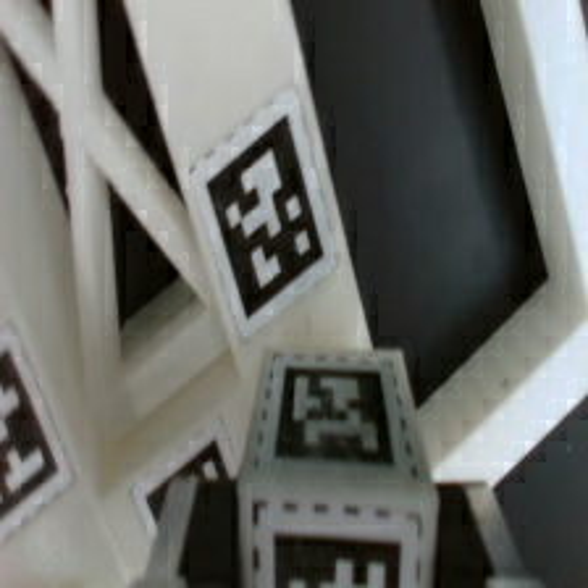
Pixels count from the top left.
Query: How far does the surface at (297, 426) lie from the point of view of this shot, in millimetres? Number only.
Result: 73
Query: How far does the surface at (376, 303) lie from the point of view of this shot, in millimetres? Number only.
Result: 204
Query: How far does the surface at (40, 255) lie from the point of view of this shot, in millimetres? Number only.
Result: 105
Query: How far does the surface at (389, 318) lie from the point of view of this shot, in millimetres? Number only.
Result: 206
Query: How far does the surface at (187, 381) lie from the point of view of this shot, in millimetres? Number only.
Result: 111
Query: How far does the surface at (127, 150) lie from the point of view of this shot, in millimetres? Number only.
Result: 102
